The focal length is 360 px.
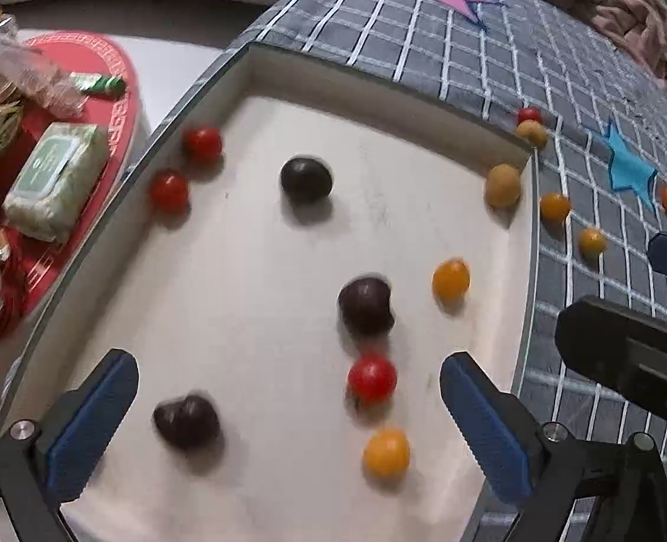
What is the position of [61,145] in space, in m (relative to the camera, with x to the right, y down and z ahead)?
(-0.334, -0.154, 0.339)

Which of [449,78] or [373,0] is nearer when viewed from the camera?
[449,78]

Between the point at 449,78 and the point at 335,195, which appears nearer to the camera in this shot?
the point at 335,195

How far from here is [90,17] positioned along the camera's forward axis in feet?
3.29

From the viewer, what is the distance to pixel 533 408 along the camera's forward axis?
17.9cm

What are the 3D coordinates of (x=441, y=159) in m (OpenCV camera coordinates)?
(0.074, -0.073, 0.229)

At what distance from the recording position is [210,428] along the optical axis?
13.4 cm

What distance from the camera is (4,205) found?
30.3 centimetres

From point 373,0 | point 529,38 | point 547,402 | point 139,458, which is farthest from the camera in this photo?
point 529,38

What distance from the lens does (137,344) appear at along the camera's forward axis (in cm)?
15.6

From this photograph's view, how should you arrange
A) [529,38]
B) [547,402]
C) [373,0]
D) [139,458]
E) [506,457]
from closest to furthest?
[506,457] < [139,458] < [547,402] < [373,0] < [529,38]

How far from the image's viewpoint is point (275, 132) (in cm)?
21.6

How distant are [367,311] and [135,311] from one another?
0.11 m

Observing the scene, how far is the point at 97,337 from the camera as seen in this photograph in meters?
0.15

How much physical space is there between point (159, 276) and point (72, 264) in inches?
1.85

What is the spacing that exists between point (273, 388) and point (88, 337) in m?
0.10

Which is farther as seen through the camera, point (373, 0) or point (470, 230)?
point (373, 0)

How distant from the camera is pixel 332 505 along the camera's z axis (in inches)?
5.70

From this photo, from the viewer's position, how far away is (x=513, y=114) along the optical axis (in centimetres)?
26.4

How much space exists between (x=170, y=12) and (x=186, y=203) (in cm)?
136.1

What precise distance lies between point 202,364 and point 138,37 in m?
1.37

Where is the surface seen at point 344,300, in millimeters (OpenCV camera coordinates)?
(5, 13, 163)

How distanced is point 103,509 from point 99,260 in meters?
0.12
